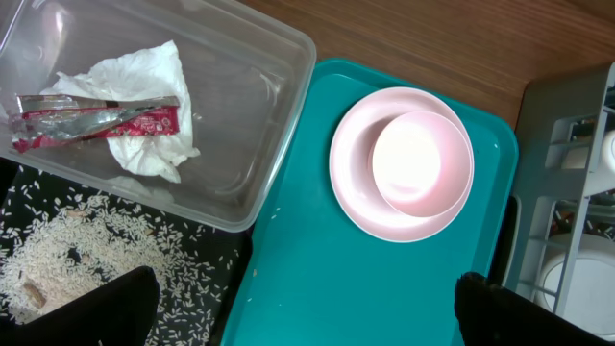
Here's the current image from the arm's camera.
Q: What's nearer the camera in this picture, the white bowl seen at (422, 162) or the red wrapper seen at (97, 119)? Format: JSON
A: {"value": "red wrapper"}
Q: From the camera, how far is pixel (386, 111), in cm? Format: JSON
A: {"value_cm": 38.2}
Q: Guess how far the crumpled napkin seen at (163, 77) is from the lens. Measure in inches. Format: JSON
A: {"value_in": 12.9}
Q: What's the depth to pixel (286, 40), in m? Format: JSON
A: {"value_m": 0.282}
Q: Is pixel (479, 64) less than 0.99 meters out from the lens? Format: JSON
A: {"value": true}
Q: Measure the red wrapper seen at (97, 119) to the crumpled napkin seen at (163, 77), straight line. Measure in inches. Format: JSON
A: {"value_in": 3.6}
